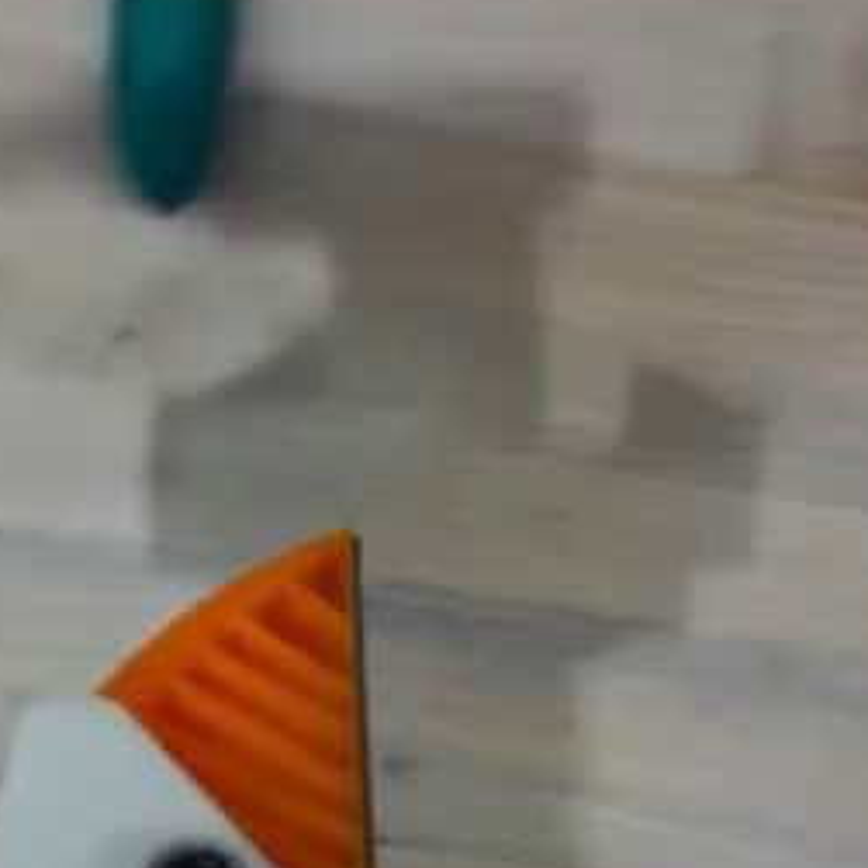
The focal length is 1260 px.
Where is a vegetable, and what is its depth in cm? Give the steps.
Pixel: (178, 77)
Edge pixels: (104, 91), (225, 96)
Apparent span = √((225 − 104)² + (96 − 91)²) = 121 px
Physical span ≈ 3.3 cm
Distance = focal length × physical span / apparent span = 1260 × 3.3 / 121 = 34.4 cm
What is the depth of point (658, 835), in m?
0.417
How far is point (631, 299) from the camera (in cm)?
39.0
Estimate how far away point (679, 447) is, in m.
0.397
